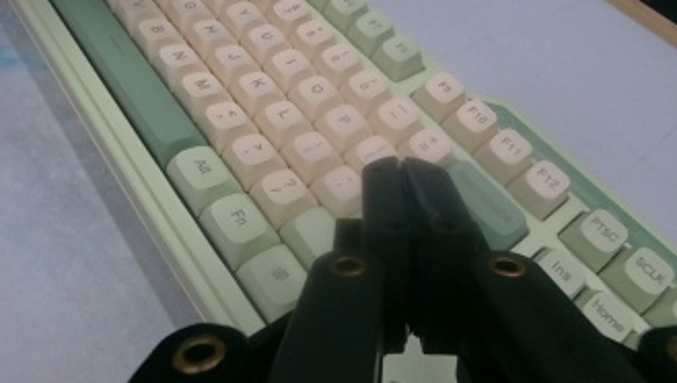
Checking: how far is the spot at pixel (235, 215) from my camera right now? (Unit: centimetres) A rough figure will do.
15
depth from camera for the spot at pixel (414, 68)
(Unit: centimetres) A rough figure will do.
20
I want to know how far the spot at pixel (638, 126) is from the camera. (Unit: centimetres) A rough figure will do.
26
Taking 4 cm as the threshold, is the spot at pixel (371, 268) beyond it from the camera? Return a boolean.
True
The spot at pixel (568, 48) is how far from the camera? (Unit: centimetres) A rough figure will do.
30
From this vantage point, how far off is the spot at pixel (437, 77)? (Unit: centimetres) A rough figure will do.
19
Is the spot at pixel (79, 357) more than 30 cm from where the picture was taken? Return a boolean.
False
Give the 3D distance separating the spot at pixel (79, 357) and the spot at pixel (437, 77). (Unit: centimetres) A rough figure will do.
16
